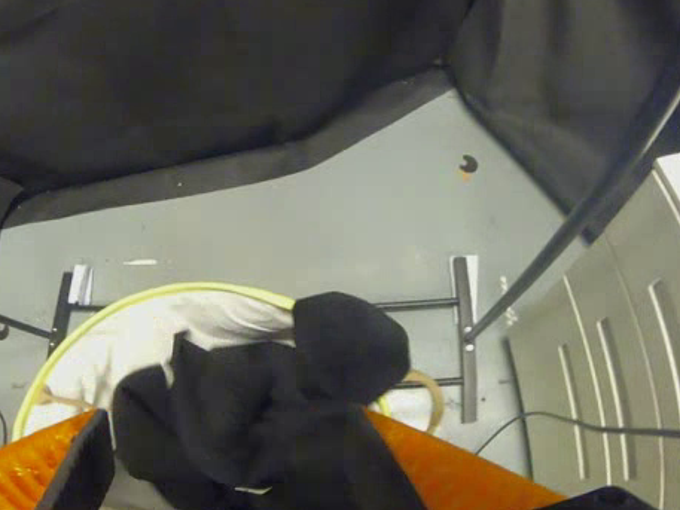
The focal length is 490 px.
Q1. distance camera the spot at pixel (x=280, y=214)
Tell me briefly.
A1. Estimated at 1.027 metres.

Q2. How far apart, point to point, are the spot at pixel (x=374, y=195) and the spot at pixel (x=20, y=30)? Answer in a sentence.
A2. I'd say 0.804 metres.

Q3. Which has the lower depth value, the spot at pixel (x=20, y=30) or the spot at pixel (x=374, y=195)? Answer in a sentence.
A3. The spot at pixel (x=20, y=30) sits closer.

Q4. Of the two, the spot at pixel (x=151, y=3) and the spot at pixel (x=512, y=277), which is closest to the camera? Answer in a sentence.
A4. The closer one is the spot at pixel (x=151, y=3).

Q5. How far back from the lens is the spot at pixel (x=3, y=229)? Tell me briefly.
A5. Roughly 1.030 metres from the viewpoint.

Q6. Say the depth of the spot at pixel (x=557, y=304). Tell me briefly.
A6. 0.606 metres from the camera.

Q7. What's the 3D distance the spot at pixel (x=512, y=277) to the spot at pixel (x=557, y=304)? Answer in a sentence.
A7. That's roughly 0.346 metres.

